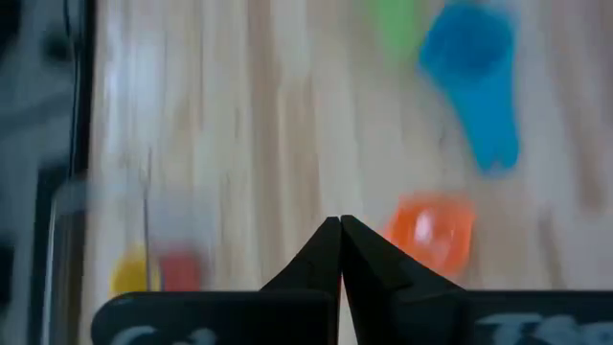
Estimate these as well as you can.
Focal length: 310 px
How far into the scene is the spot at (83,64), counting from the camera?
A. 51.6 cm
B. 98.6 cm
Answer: A.
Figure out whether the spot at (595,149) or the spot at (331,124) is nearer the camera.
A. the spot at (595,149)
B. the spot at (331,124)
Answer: A.
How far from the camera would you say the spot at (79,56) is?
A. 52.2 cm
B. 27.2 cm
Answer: A.
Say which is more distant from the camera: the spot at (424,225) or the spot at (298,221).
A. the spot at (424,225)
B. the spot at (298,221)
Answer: B.
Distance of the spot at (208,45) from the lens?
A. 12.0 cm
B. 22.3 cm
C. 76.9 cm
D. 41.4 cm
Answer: D.
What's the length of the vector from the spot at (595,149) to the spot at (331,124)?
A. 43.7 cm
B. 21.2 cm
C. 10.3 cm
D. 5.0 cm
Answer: B.
